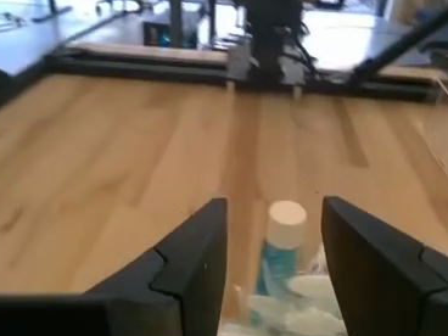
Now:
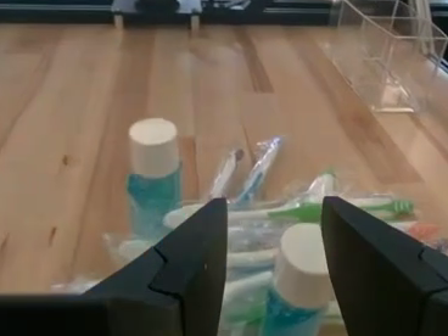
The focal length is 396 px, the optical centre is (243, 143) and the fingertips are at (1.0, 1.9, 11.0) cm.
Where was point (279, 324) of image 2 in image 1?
out of view
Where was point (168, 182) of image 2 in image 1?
[293, 252]
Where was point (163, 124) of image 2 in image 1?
[293, 205]
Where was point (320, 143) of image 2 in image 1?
[412, 223]
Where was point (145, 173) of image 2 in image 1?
[276, 243]
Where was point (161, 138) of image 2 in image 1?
[294, 219]
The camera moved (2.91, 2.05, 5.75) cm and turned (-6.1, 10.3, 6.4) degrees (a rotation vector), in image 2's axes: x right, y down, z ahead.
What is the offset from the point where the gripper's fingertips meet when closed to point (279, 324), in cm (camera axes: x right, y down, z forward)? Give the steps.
In image 1: out of view, so can't triangulate
Depth by eye ≈ 14.3 cm
Right of the camera = (x - centre x) · depth / focal length = (279 - 243) · 14.3 / 396 = 1.3 cm
Down from the camera = (y - centre y) · depth / focal length = (324 - 143) · 14.3 / 396 = 6.5 cm
From the fingertips = (right, down, depth) - fingertips = (1.3, 6.5, 14.3) - (1.0, 1.9, 11.0) = (0.3, 4.6, 3.3) cm
Between the fingers? no
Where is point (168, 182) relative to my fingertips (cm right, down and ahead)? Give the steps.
In image 1: (293, 252)
Lens distortion: small
With the camera's turn undone = (293, 252) rotated by (6.1, -10.3, -6.4) degrees = (230, 205)
Shift in x = 230 - 168 = 62 px
Pixels from centre = 230 - 243 = -13 px
Depth = (focal length · move right - pixels from centre · move ahead) / shift = (396 · 2.91 - (-13) · 5.75) / 62 = (1152.36 - (-74.75)) / 62 = 1227.11 / 62 = 19.8 cm
Right of the camera = (x - centre x) · depth / focal length = (168 - 243) · 19.8 / 396 = -3.8 cm
Down from the camera = (y - centre y) · depth / focal length = (182 - 143) · 19.8 / 396 = 2.0 cm
From the fingertips = (right, down, depth) - fingertips = (-3.8, 2.0, 19.8) - (1.0, 1.9, 11.0) = (-4.8, 0.1, 8.8) cm
Between the fingers? no
